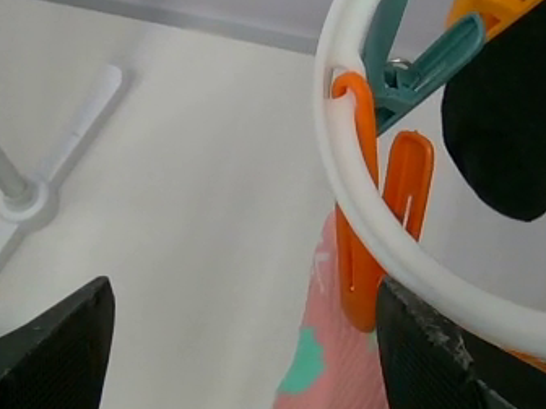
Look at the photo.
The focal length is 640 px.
**Is the camera more than 46 centimeters away from the surface at <7, 124>? Format: JSON**
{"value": true}

**The surface at <275, 354> is how far from the surface at <265, 124> (centimeters)? Format: JSON**
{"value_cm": 25.3}

**How far does the camera sit from the surface at <156, 369> (centimeters)? Format: JSON**
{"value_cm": 57.6}

